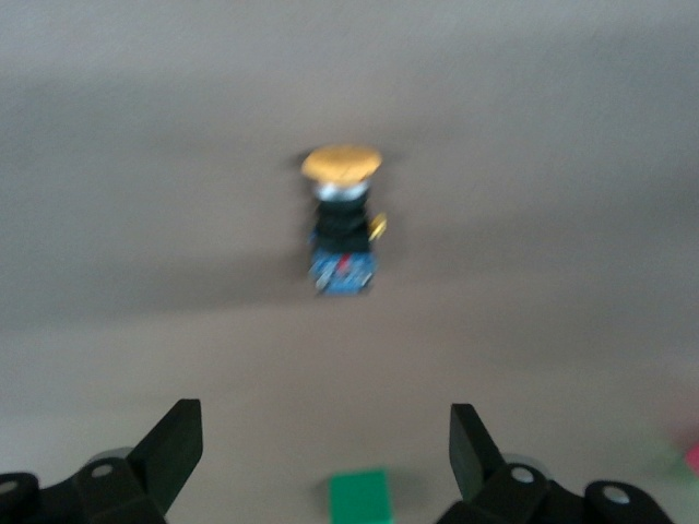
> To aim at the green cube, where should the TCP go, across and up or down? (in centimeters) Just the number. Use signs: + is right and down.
(+1.7, +14.5)
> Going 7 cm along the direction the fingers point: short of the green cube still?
yes
